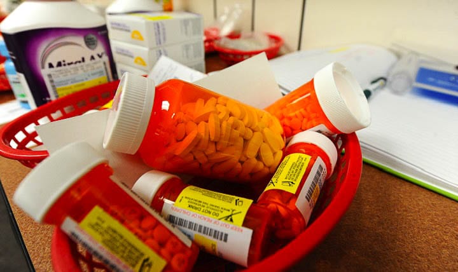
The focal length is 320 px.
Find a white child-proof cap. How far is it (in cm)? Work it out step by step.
Pixel: (55, 178)
Edge pixels: (20, 207), (91, 147)
Apparent size = sqrt((91 - 20)**2 + (207 - 147)**2) = 93 px
Actual size ~ 4.4 cm
Depth = focal length * actual size / apparent size = 320 * 4.4 / 93 = 15.1 cm
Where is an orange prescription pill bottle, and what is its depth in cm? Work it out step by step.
Pixel: (193, 131)
Edge pixels: (111, 109), (282, 154)
Apparent size = sqrt((282 - 111)**2 + (154 - 109)**2) = 177 px
Actual size ~ 11.4 cm
Depth = focal length * actual size / apparent size = 320 * 11.4 / 177 = 20.6 cm
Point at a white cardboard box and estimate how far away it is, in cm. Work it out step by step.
Pixel: (154, 28)
Edge pixels: (109, 28), (203, 27)
Apparent size = sqrt((203 - 109)**2 + (28 - 27)**2) = 94 px
Actual size ~ 11.1 cm
Depth = focal length * actual size / apparent size = 320 * 11.1 / 94 = 37.8 cm
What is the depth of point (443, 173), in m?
0.256
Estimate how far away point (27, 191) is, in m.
0.150
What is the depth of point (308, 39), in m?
0.501
